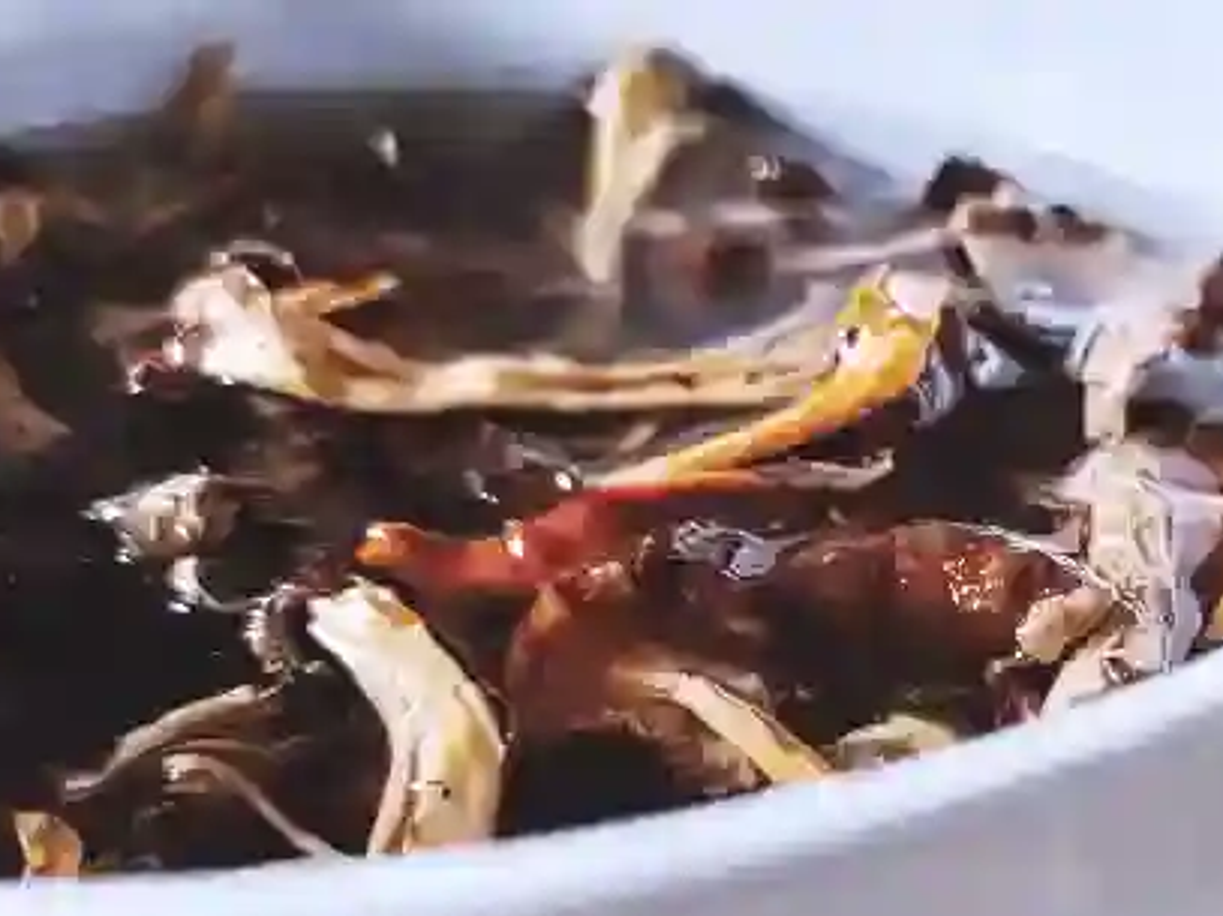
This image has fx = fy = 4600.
Can I get the width of the soaking mushroom located at (422, 388)?
10mm

How far from the camera would you say the soaking mushroom located at (422, 388) is?
328mm from the camera.

